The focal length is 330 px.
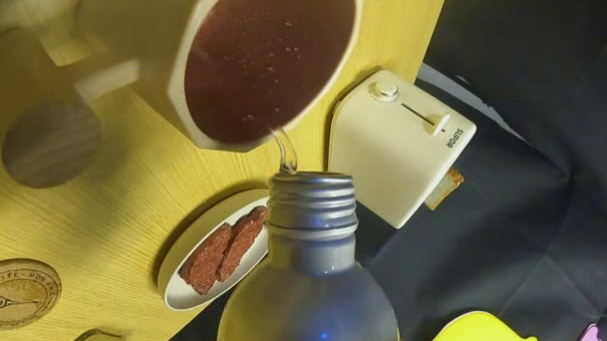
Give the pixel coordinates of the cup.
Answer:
(265, 48)

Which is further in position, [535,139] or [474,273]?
[535,139]

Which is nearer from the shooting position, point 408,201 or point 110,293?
point 110,293

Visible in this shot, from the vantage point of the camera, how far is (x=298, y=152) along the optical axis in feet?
1.355

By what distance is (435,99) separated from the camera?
0.371m

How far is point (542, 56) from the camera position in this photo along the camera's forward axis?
0.538 meters

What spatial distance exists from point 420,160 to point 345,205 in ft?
0.904

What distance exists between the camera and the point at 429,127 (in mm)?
347

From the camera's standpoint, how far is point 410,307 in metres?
0.585

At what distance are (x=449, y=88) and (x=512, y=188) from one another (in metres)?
0.364

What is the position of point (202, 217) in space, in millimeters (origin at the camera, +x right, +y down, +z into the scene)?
(-92, 48, 285)

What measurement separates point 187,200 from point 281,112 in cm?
19.8

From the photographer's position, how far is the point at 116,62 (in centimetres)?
6.2

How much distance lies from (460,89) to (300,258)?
89.5 centimetres

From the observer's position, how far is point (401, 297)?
0.594 m

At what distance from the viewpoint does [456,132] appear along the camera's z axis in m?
0.345

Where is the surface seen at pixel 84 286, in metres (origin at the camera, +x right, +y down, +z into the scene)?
(-0.191, 0.105, 0.218)

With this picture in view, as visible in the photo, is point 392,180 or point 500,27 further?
point 500,27
